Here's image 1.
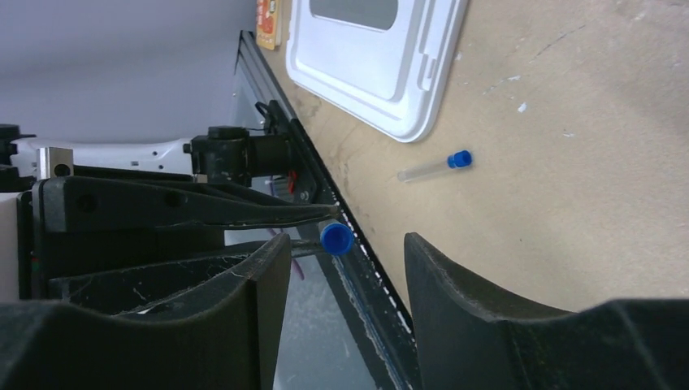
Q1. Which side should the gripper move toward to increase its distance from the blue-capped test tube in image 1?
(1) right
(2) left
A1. (2)

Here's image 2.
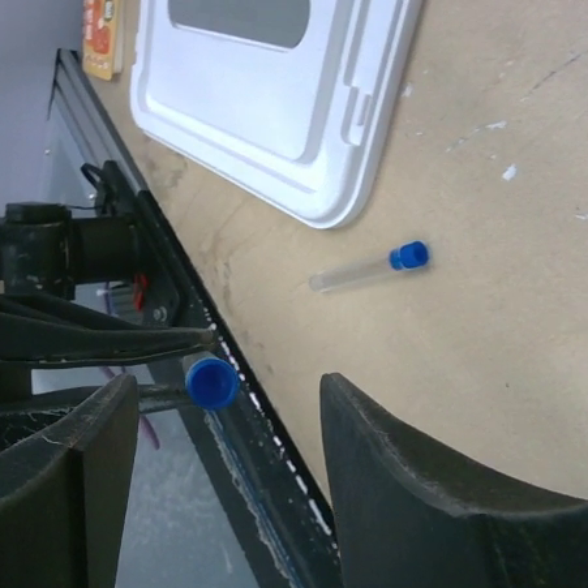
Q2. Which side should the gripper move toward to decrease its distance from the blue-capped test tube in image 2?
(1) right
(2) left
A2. (1)

